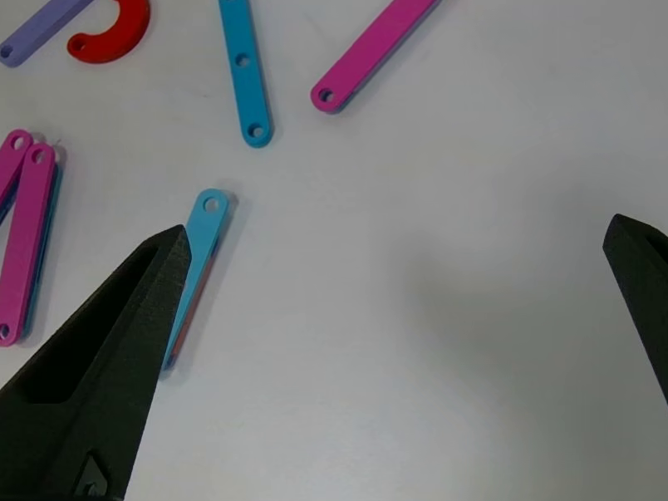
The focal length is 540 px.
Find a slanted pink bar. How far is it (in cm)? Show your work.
Pixel: (40, 159)
Endpoints: (4, 346), (44, 144)
Size in the image = √((44 − 4)² + (346 − 144)²) = 206 px
Actual size ≈ 12.9 cm
Depth = focal length × actual size / size in the image = 540 × 12.9 / 206 = 33.8 cm
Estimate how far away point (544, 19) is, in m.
0.33
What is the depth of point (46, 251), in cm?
34.2
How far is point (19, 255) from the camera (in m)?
0.33
